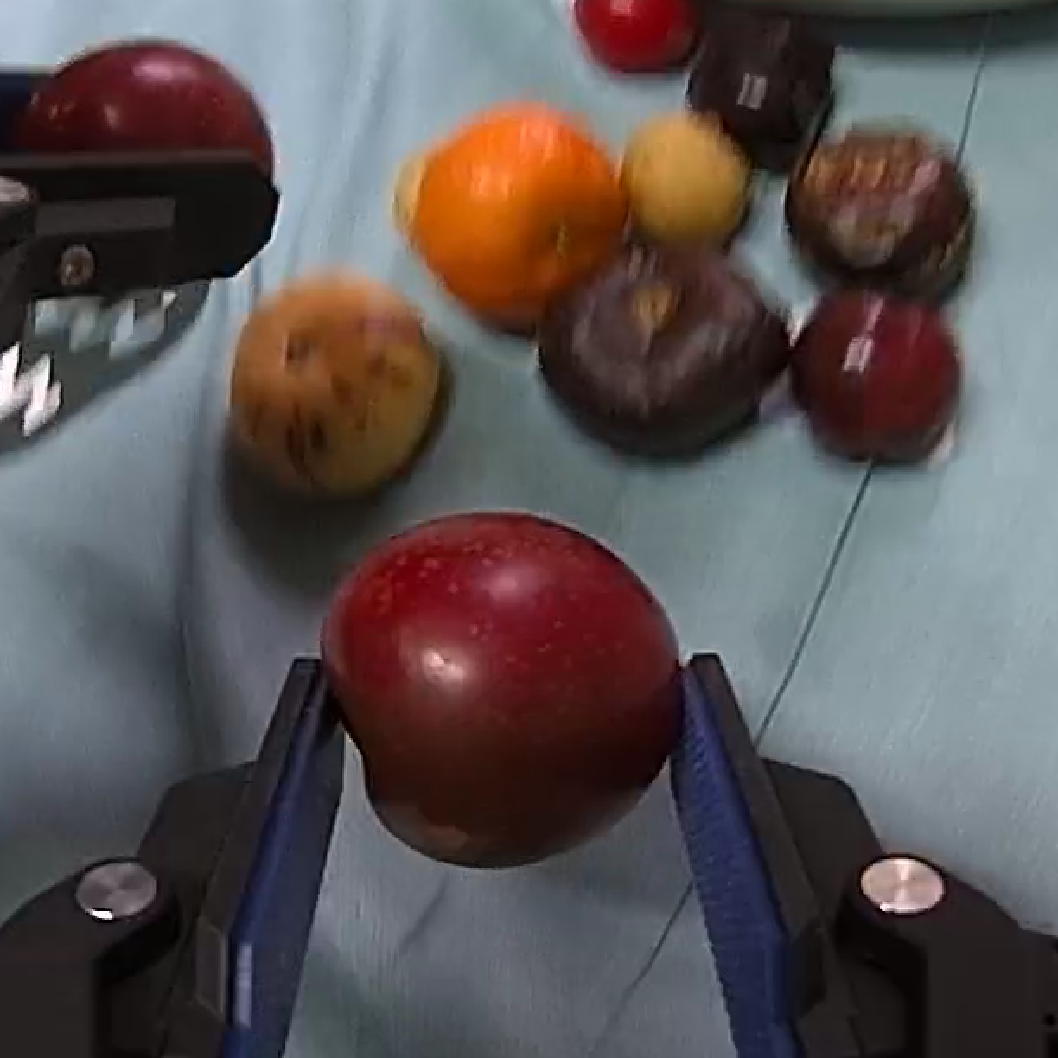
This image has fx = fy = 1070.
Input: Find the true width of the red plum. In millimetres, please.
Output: 36 mm
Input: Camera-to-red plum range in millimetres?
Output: 101 mm
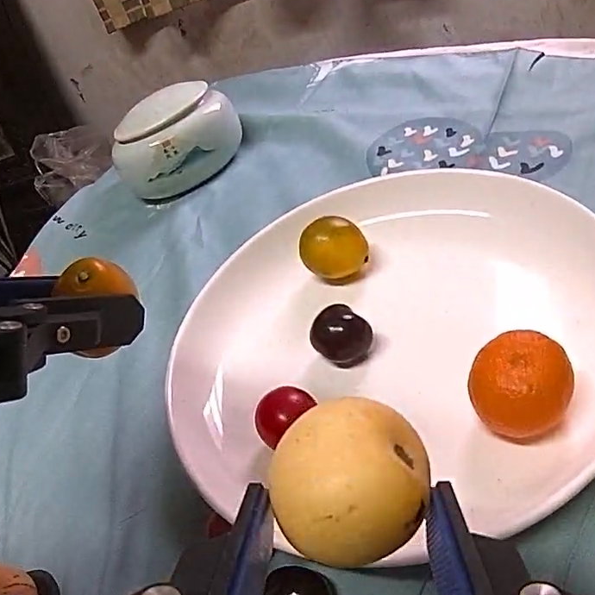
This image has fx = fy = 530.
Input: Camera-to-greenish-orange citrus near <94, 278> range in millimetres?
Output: 178 mm
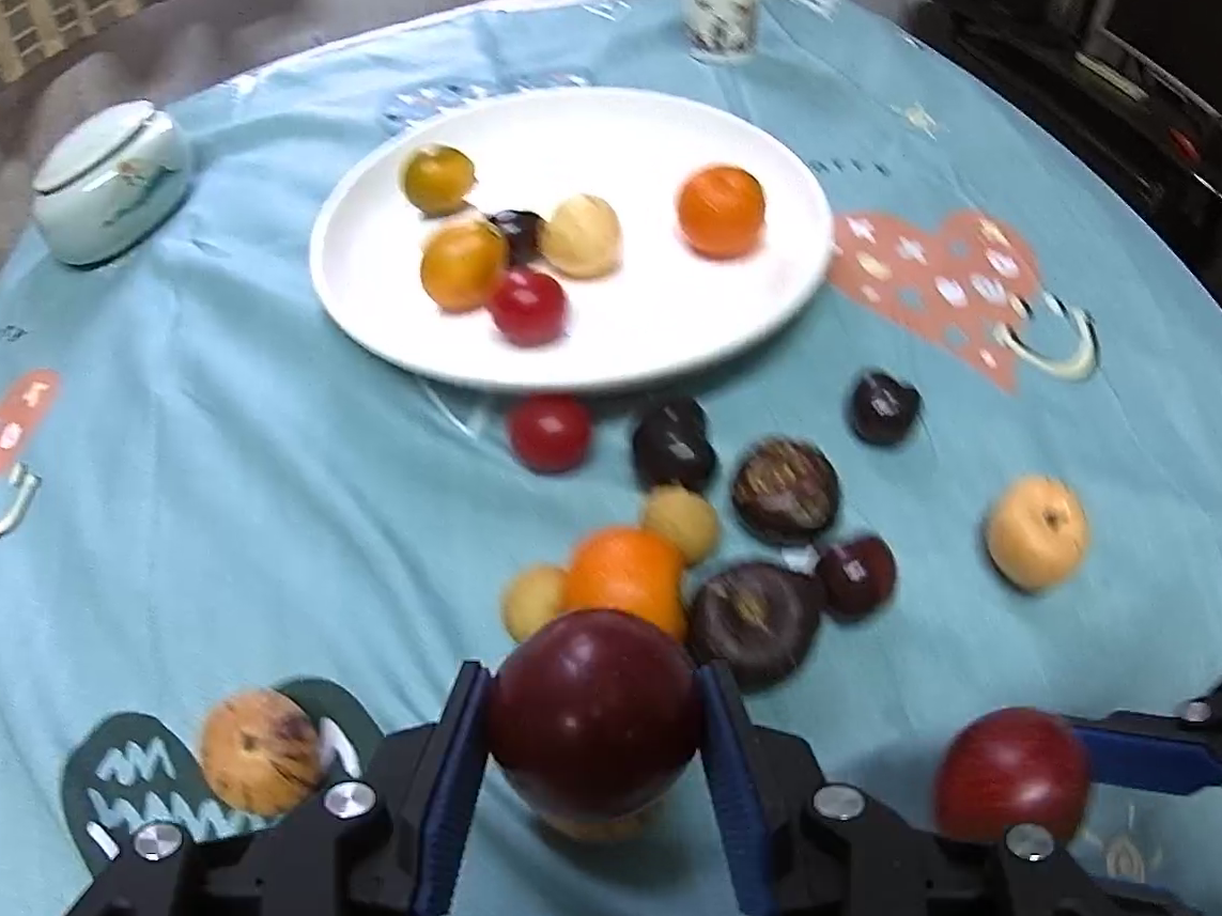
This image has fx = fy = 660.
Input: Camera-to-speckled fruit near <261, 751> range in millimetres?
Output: 174 mm
